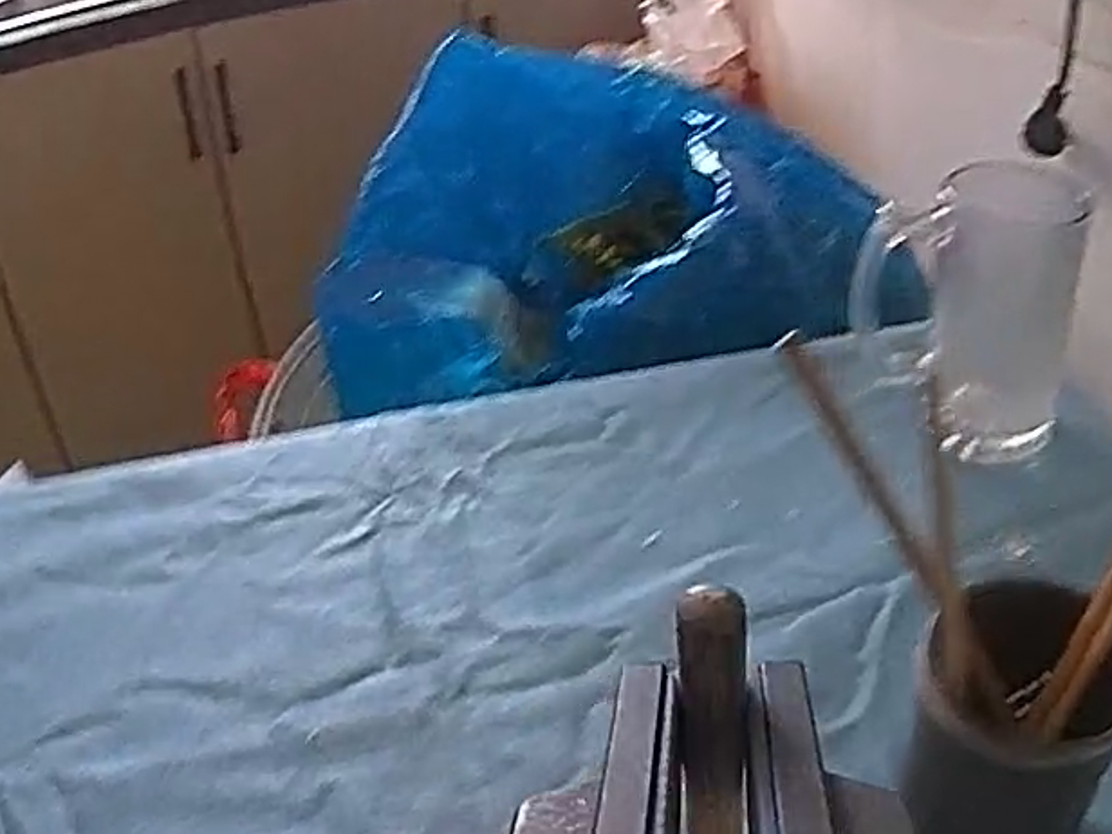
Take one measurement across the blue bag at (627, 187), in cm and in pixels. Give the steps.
True size ≈ 38.9 cm
Edges: (336, 238), (822, 154)
Apparent size = √((822 − 336)² + (238 − 154)²) = 493 px
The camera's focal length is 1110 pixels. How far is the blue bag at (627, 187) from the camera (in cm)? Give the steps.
Depth = focal length × true size / apparent size = 1110 × 38.9 / 493 = 87.6 cm
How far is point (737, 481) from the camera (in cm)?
59.4
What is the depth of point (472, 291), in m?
0.857
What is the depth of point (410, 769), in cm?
43.6
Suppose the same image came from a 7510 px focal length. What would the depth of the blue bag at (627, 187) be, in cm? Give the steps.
Depth = focal length × true size / apparent size = 7510 × 38.9 / 493 = 592.6 cm
